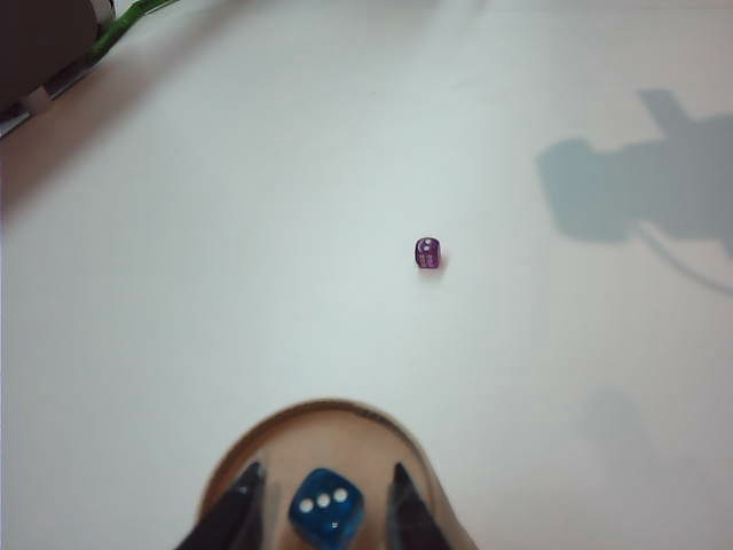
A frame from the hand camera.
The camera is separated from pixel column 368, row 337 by 0.249 m.
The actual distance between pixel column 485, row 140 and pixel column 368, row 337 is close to 0.165 m.
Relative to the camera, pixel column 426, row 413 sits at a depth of 0.218 m.
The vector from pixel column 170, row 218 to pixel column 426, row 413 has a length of 0.218 m.
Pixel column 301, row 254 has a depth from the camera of 0.296 m.
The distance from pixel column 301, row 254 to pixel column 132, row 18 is 0.473 m.
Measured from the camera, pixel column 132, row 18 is 0.594 m away.
